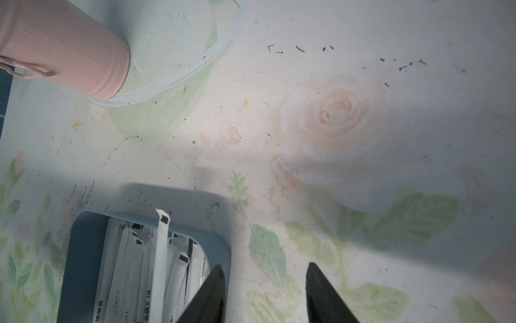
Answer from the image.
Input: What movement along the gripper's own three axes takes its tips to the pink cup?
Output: Seen from the gripper's frame, the fingertips reach the pink cup by moving 22.3 cm left, 11.3 cm up and 16.6 cm forward.
